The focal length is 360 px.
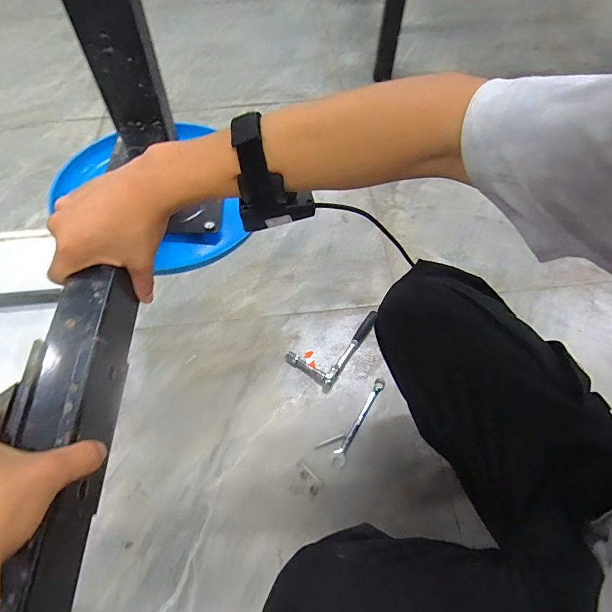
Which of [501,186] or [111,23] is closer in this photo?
[501,186]

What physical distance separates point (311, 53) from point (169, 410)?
4.444 ft

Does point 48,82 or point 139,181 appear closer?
point 139,181

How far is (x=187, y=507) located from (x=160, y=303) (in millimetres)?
431

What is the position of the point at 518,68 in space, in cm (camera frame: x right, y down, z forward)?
(87.3, -97.7, 148.2)

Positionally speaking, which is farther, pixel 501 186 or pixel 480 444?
pixel 480 444

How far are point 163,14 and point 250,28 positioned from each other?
504 mm

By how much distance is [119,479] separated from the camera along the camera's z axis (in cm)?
64.3

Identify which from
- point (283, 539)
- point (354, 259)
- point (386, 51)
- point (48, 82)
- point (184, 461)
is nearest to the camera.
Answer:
point (283, 539)

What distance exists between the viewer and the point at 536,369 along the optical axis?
1.243ft

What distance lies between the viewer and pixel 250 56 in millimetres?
1403

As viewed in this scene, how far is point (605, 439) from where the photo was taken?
359 mm

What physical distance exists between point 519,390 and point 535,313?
0.49m

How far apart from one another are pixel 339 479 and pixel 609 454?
40.4 centimetres

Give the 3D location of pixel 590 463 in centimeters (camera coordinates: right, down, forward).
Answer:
(28.7, 15.9, 36.4)

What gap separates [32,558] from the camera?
0.683 feet

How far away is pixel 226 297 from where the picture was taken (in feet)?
2.69

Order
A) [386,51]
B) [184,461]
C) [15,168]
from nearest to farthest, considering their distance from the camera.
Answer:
[184,461] < [15,168] < [386,51]

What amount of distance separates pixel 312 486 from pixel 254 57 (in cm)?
151.0

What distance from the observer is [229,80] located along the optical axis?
1.19 metres

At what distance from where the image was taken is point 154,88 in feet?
1.28

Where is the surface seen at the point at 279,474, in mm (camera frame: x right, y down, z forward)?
(-47, 302, 648)

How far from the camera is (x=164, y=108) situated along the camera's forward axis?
0.41m
